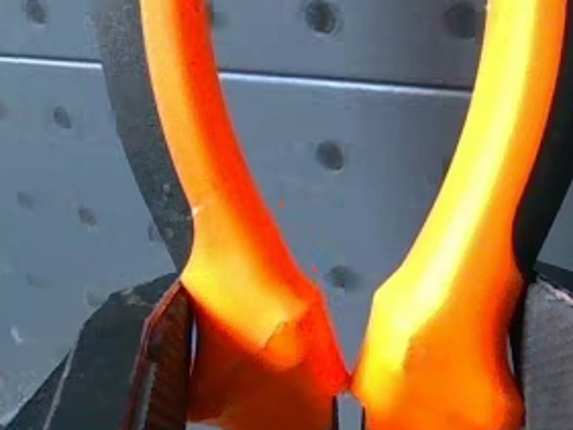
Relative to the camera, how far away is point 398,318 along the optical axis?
0.280 ft

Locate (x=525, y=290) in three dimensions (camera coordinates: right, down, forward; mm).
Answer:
(26, 8, 88)

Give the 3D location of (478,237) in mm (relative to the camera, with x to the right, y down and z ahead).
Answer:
(20, 2, 83)

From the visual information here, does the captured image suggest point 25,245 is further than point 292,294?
Yes

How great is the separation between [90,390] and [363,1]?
8.4 centimetres

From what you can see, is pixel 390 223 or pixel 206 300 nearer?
pixel 206 300

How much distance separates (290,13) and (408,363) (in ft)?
0.25

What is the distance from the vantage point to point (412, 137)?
13.6cm

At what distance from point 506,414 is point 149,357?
1.57 inches

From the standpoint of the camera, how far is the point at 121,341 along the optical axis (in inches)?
3.00

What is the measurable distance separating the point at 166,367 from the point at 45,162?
13.3 centimetres

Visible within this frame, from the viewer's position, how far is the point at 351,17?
0.437ft

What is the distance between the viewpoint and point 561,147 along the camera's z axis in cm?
8.3

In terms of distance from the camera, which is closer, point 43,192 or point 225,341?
point 225,341

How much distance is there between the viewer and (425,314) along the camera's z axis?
3.31 inches

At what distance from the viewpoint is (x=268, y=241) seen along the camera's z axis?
0.289 ft

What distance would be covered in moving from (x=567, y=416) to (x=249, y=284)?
0.114 feet

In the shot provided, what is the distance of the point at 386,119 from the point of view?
0.14 metres

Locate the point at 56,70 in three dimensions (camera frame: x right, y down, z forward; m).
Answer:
(-0.053, -0.033, 0.183)

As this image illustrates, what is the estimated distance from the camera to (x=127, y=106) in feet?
0.28

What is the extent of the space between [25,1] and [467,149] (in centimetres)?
13.0

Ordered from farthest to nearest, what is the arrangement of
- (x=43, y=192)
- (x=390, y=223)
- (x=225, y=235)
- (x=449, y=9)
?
(x=43, y=192) → (x=390, y=223) → (x=449, y=9) → (x=225, y=235)

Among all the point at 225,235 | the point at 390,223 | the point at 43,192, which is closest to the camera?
the point at 225,235
